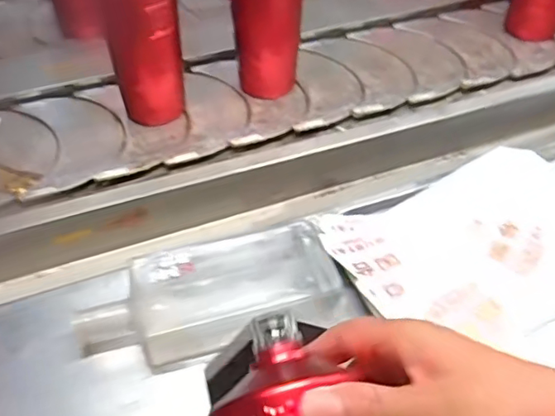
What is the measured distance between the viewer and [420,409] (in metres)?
0.217

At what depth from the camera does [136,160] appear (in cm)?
58.2

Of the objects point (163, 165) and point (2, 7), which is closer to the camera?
point (163, 165)

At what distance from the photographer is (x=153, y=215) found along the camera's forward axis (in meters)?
0.576

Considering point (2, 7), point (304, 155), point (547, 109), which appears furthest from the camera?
point (2, 7)

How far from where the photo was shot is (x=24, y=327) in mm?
483

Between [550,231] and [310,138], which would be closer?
[550,231]

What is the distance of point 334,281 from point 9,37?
0.608 metres

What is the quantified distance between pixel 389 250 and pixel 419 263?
0.030 meters

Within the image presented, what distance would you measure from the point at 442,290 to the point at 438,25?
436mm

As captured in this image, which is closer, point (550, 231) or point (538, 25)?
point (550, 231)

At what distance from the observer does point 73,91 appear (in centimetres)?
66.8

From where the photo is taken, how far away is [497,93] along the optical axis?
0.670m

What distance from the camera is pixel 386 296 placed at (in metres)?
0.486

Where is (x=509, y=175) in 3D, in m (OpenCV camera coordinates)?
(0.246, -0.035, 0.593)

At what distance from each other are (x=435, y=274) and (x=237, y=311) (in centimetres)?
19.3

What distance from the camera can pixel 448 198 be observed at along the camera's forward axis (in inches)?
22.76

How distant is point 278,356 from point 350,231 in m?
0.284

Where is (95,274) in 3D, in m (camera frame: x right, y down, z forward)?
(-0.181, 0.065, 0.540)

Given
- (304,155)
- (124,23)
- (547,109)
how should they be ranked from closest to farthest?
(124,23) → (304,155) → (547,109)

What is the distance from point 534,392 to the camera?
221 mm

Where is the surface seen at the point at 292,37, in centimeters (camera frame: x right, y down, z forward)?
(1.7, -19.5, 62.4)

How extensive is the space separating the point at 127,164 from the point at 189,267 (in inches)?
6.75
